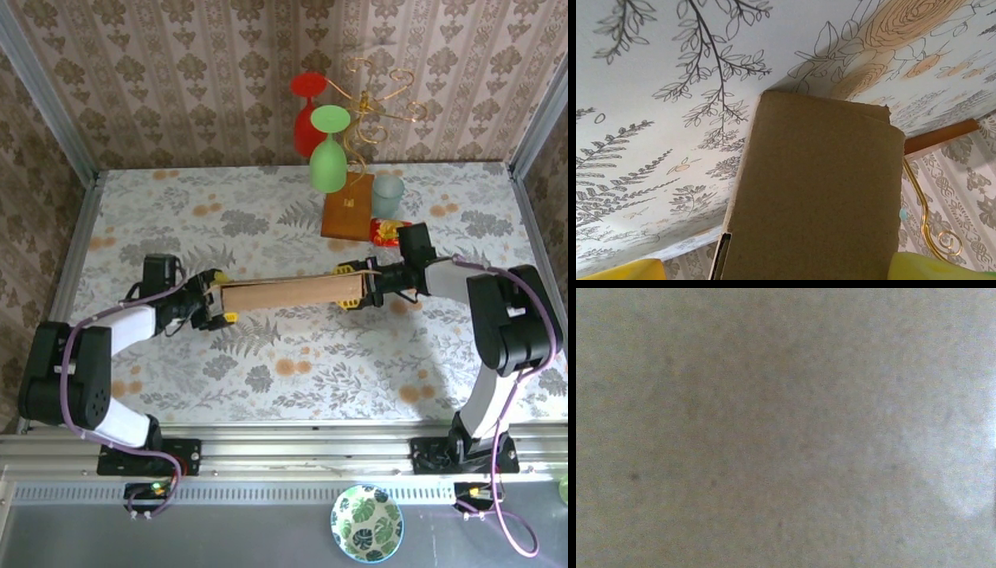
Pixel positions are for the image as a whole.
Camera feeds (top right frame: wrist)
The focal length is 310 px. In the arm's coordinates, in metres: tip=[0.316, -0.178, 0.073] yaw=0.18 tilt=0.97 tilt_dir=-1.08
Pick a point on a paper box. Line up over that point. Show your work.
Paper box: pixel (816, 229)
Spot straight below the gripper: (777, 271)
Error right in the picture ≈ 0.016 m
Error up in the picture ≈ 0.002 m
Picture right, in the arm's axes = (cos(yaw), sin(yaw)) = (cos(0.18), sin(0.18)) = (0.984, 0.179)
Picture up, in the arm's axes = (-sin(yaw), cos(yaw)) = (-0.179, 0.984)
Move = error right × picture right + error up × picture up = 0.016 × (0.984, 0.179) + 0.002 × (-0.179, 0.984) = (0.015, 0.005) m
New position = tip + move = (0.316, -0.178) + (0.015, 0.005) = (0.331, -0.173) m
Distance to move = √(0.015² + 0.005²) = 0.016 m
Lined up before the move (within 0.02 m)? 0.016 < 0.02, so yes
